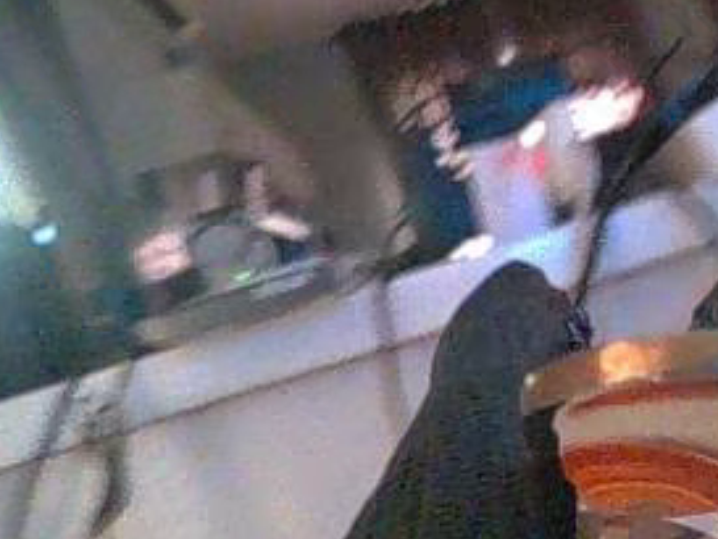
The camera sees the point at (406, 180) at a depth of 67 cm.
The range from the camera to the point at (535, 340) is 8 cm.
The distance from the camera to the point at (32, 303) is 67 cm.
